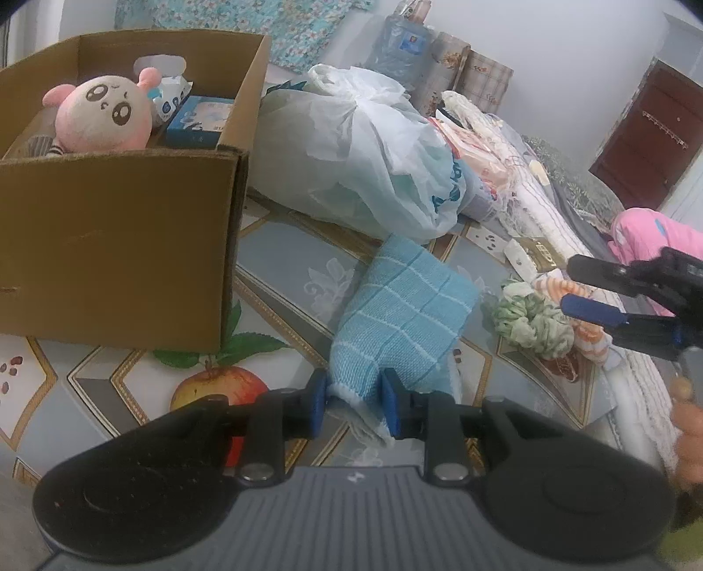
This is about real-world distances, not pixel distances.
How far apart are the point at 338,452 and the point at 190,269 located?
0.361 feet

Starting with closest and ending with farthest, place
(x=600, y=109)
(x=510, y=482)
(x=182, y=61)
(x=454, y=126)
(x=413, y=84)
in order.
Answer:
(x=510, y=482)
(x=182, y=61)
(x=454, y=126)
(x=413, y=84)
(x=600, y=109)

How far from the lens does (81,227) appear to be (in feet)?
0.27

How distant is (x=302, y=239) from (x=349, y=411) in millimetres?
145

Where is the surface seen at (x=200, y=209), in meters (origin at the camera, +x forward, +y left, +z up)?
(0.092, 0.048, 0.029)

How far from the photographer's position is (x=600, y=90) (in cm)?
155.0

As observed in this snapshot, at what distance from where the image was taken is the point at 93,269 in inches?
3.79

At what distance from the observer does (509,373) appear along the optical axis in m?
0.23

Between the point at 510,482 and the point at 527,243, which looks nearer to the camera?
the point at 510,482

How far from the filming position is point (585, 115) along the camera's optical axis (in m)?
1.73

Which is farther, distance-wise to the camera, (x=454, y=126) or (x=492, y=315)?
(x=454, y=126)

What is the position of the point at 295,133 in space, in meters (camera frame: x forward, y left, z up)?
(0.217, 0.044, 0.123)

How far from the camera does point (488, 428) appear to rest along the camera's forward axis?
0.268 feet

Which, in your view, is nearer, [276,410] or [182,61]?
[276,410]

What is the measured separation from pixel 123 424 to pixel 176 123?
0.28m

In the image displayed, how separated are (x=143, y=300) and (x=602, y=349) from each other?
0.35m

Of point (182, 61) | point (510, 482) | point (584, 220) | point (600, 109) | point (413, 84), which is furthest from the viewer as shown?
point (600, 109)

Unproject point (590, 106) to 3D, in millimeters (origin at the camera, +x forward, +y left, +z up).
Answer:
(1662, -1758, 1461)

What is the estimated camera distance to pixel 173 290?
0.383 ft

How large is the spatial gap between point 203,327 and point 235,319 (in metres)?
0.04

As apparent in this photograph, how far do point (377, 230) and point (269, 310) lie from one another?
0.359ft

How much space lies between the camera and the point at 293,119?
216 mm

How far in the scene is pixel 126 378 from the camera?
0.434 ft
